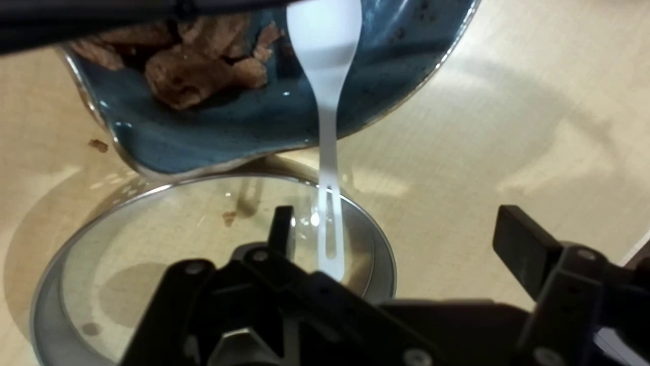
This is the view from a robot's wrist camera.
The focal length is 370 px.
Query: In this picture, how far from the camera is the blue-grey bowl seen at (213, 140), in cm?
Result: ~16.2 cm
Query: What's the camera's distance to the white spoon seen at (328, 102), in cm?
Result: ~17.1 cm
Query: Can you tell if point (1, 272) is more than 9 cm away from the camera?
Result: Yes
